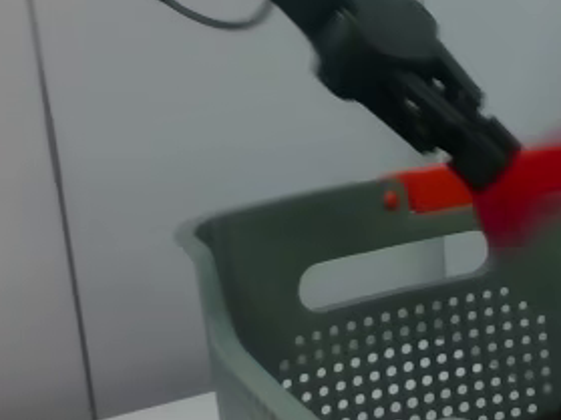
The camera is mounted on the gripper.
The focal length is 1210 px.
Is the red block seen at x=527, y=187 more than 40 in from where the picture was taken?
No
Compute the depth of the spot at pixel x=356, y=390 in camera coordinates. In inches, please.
Approximately 24.6 in
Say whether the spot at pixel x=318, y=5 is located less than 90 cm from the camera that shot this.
Yes
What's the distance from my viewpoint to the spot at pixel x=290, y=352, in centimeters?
Approximately 61.0 cm
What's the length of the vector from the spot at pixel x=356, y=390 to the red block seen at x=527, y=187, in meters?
Approximately 0.137 m
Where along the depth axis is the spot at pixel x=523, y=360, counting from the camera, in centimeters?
Approximately 65.0 cm
